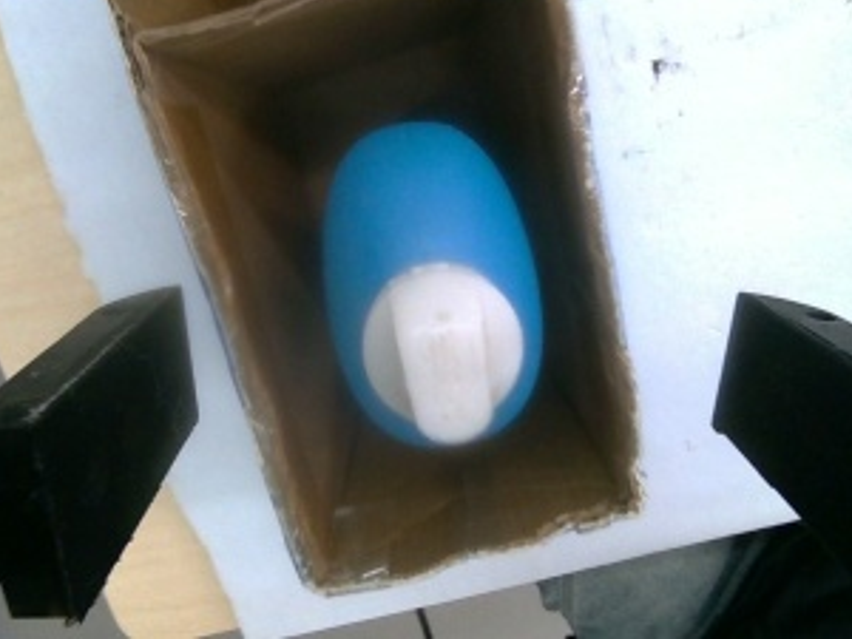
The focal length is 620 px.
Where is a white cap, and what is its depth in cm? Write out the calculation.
Position in the image: (444, 336)
Opposite edges: (375, 307), (511, 391)
Span in pixels = √((511 - 375)² + (391 - 307)²) = 160 px
Actual span ≈ 3.2 cm
Depth = focal length · actual span / span in pixels = 620 · 3.2 / 160 = 12.4 cm
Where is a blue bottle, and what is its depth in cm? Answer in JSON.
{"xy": [430, 276], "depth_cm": 12.5}
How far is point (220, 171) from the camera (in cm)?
18.0
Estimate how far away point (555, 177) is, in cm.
16.6
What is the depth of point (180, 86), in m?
0.16
